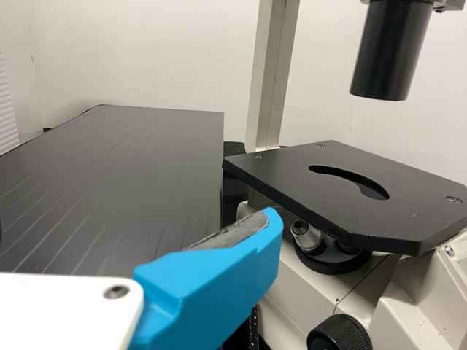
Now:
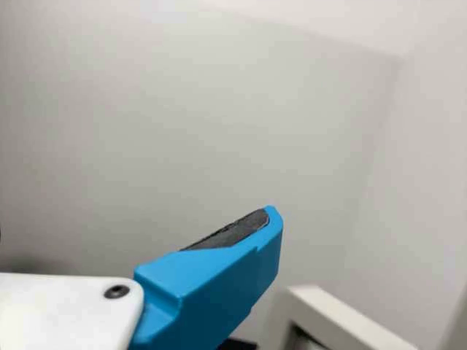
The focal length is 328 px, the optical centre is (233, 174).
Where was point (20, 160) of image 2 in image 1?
out of view
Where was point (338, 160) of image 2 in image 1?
out of view
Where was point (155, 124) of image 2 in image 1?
out of view
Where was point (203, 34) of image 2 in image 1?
out of view
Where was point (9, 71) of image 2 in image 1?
out of view
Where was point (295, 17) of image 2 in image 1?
out of view
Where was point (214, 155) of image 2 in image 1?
out of view
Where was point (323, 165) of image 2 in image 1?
out of view
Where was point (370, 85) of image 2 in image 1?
out of view
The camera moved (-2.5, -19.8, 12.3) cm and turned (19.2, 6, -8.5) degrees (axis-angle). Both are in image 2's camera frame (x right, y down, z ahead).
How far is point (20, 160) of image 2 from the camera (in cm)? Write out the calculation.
In image 1: out of view, so can't triangulate
Depth ~ 73.8 cm
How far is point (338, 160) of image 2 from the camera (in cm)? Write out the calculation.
In image 1: out of view, so can't triangulate
Depth ~ 77.9 cm
